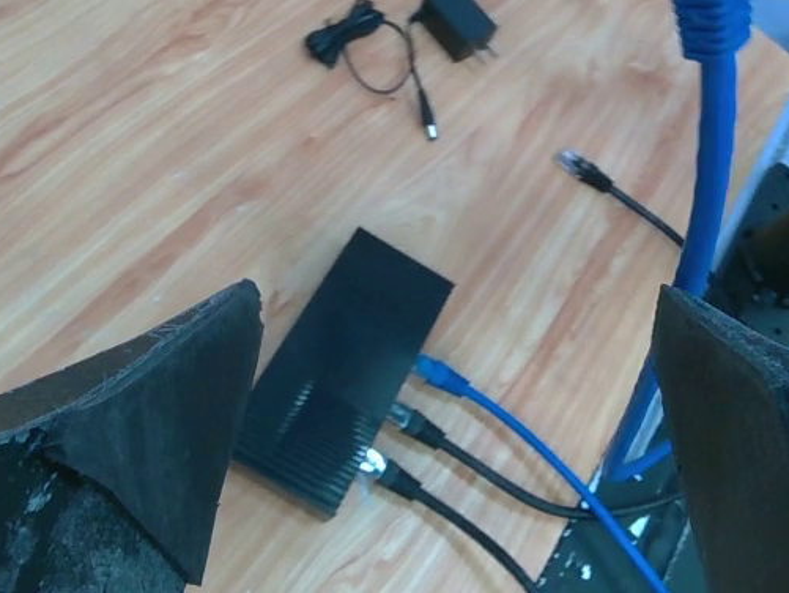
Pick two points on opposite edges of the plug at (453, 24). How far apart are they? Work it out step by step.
True size ≈ 4.0 cm
Endpoints: (437, 41), (477, 3)
Size in the image = √((477 - 437)² + (41 - 3)²) = 55 px
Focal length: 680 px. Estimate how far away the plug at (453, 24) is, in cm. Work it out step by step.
Distance = focal length · true size / size in the image = 680 · 4.0 / 55 = 49.5 cm
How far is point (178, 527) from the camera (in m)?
0.106
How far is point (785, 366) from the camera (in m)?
0.099
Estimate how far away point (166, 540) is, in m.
0.101
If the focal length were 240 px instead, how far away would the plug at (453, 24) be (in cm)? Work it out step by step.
Distance = focal length · true size / size in the image = 240 · 4.0 / 55 = 17.5 cm
